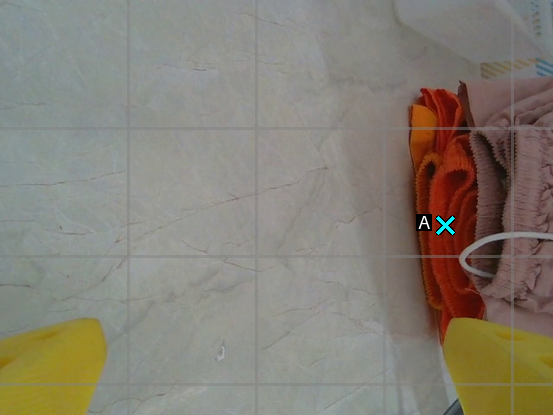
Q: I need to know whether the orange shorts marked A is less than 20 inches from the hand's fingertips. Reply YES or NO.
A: YES
